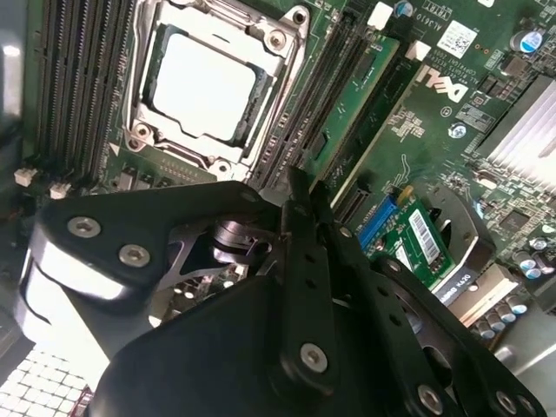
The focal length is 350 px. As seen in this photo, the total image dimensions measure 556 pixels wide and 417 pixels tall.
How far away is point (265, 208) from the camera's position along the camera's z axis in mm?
128

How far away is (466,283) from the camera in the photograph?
0.428 ft

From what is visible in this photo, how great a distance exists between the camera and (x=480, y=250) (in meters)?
0.12

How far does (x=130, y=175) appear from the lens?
196 mm

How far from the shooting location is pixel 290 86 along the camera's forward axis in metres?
0.17

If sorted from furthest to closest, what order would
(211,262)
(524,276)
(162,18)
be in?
(524,276)
(162,18)
(211,262)

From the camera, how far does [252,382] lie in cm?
6.3

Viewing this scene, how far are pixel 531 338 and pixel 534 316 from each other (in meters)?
0.01

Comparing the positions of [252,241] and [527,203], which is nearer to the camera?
[252,241]

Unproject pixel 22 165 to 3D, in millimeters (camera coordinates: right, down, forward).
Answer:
(-145, -23, 194)

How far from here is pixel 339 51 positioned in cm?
15.6

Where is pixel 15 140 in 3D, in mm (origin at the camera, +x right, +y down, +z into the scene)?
(-151, -38, 196)

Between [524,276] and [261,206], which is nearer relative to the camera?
[261,206]

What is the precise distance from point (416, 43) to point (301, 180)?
2.83 inches

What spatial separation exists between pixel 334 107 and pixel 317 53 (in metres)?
0.03

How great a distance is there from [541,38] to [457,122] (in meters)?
0.04

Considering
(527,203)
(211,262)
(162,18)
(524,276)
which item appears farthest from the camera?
(524,276)

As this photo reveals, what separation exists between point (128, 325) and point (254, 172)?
128mm

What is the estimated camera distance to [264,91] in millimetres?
166

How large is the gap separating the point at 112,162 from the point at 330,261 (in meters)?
0.15

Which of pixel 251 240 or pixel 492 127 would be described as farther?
pixel 492 127

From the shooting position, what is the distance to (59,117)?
0.611 feet

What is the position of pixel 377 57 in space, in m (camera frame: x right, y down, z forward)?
(0.043, -0.063, 0.146)
